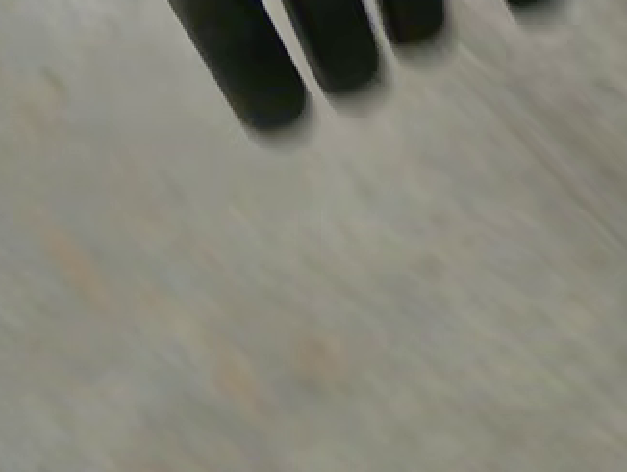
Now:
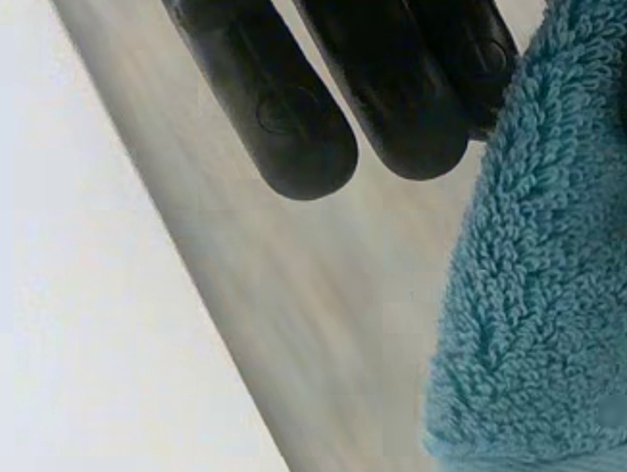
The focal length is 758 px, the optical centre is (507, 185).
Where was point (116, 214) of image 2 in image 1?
out of view
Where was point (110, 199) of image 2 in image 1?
out of view
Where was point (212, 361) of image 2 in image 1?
out of view
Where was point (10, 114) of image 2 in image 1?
out of view
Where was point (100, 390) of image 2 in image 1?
out of view
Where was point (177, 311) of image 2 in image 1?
out of view
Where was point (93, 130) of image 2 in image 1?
out of view
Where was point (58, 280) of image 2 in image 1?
out of view
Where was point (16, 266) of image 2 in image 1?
out of view
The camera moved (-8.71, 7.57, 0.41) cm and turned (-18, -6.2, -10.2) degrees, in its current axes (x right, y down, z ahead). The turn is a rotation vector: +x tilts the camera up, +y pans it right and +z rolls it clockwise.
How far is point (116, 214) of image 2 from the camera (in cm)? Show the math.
Match in image 1: out of view, so can't triangulate
Estimated depth: about 55.9 cm
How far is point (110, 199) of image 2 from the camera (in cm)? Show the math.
Match in image 1: out of view, so can't triangulate
Estimated depth: about 56.1 cm
